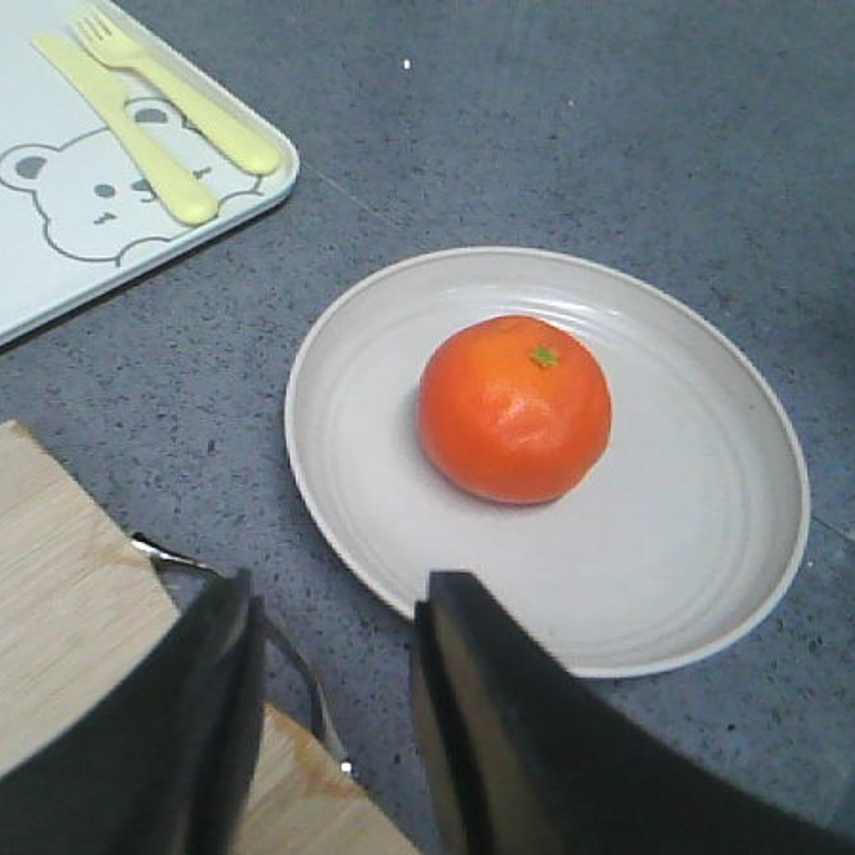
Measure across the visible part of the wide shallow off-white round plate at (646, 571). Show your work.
Actual span ≈ 19.7 cm
Edge pixels: (292, 368), (803, 542)
Span in the image = sqrt((803 - 292)^2 + (542 - 368)^2) = 540 px
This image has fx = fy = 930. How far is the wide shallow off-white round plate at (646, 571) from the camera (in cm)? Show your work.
Depth = focal length * actual span / span in the image = 930 * 19.7 / 540 = 33.9 cm
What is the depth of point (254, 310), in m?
0.418
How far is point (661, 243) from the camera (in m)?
0.474
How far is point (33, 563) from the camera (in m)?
0.312
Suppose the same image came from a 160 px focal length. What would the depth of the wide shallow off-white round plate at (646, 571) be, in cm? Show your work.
Depth = focal length * actual span / span in the image = 160 * 19.7 / 540 = 5.8 cm
